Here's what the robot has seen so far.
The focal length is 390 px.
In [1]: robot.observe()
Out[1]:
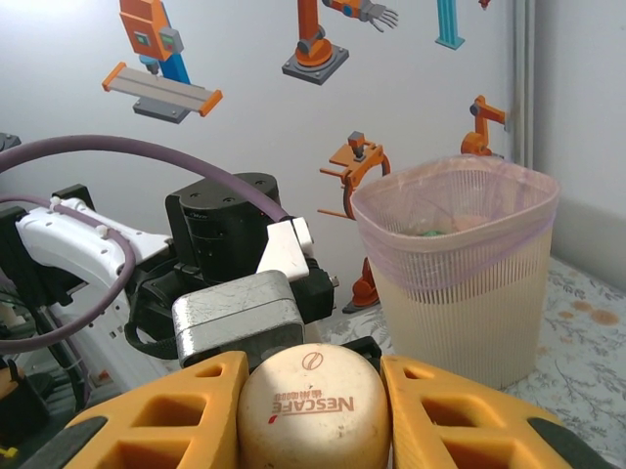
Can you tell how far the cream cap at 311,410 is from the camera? ~7.5 cm
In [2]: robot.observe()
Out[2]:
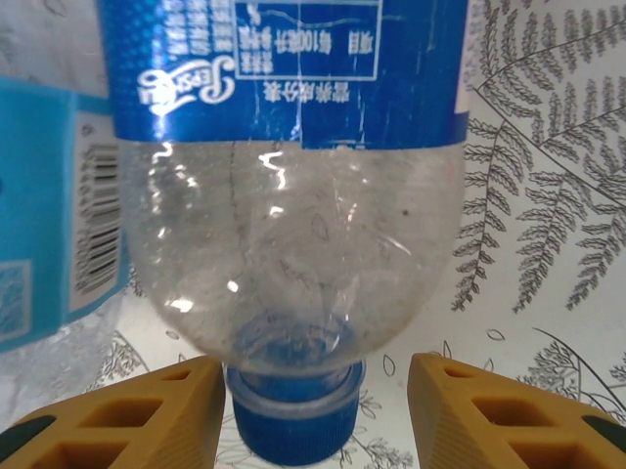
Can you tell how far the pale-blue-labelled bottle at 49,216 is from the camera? ~5.5 cm
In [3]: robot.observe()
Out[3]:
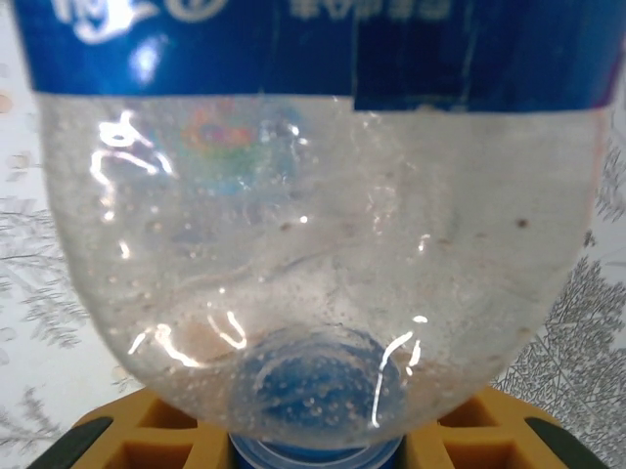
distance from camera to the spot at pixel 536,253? ~17.6 cm
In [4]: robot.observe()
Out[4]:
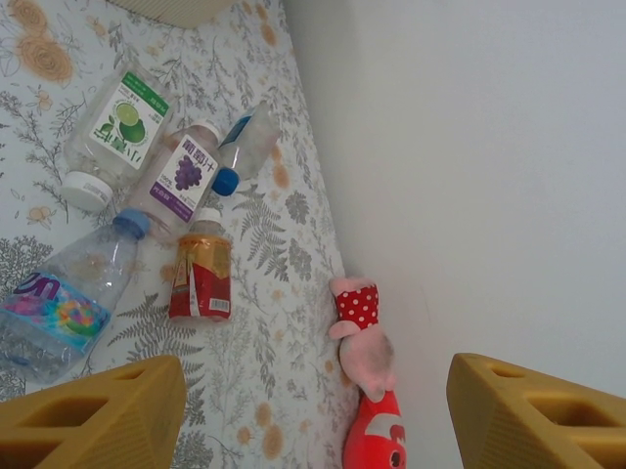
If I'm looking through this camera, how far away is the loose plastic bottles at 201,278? ~39.9 cm
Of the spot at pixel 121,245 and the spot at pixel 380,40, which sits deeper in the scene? the spot at pixel 380,40
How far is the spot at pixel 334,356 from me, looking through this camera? ~65.3 cm
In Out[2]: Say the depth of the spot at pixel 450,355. ~12.3 cm
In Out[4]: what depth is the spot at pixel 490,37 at ~59.9 cm
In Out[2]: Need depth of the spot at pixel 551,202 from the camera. ~11.1 cm
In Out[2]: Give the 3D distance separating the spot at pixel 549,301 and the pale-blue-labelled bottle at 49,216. ~13.2 cm
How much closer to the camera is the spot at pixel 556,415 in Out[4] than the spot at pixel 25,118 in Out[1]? 54.0 cm
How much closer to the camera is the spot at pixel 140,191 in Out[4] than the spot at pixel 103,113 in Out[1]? 25.6 cm
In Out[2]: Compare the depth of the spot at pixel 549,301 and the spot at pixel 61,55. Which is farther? the spot at pixel 549,301
